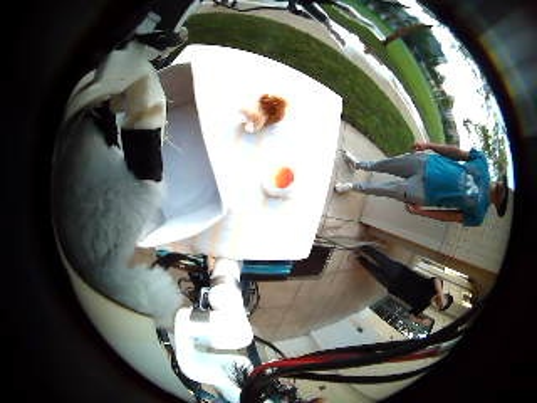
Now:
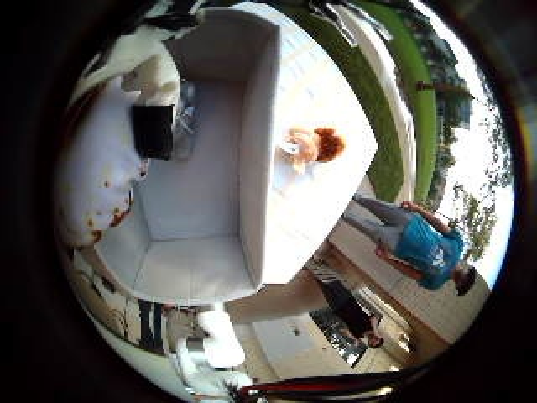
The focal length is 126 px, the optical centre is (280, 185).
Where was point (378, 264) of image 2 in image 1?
[418, 225]
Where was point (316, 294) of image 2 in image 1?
[370, 284]
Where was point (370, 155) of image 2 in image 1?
[335, 110]
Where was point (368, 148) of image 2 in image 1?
[330, 102]
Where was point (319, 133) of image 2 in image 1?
[260, 101]
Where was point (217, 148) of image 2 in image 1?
[197, 140]
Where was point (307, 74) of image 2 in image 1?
[243, 74]
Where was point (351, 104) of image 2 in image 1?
[291, 76]
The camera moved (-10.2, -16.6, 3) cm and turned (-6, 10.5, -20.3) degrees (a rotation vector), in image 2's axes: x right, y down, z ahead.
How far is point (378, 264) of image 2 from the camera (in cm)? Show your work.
In image 1: (418, 225)
Lens distortion: too large to triangulate
Estimated depth ~ 108.7 cm
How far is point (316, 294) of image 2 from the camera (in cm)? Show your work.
In image 1: (370, 284)
Lens distortion: too large to triangulate
Estimated depth ~ 241.0 cm
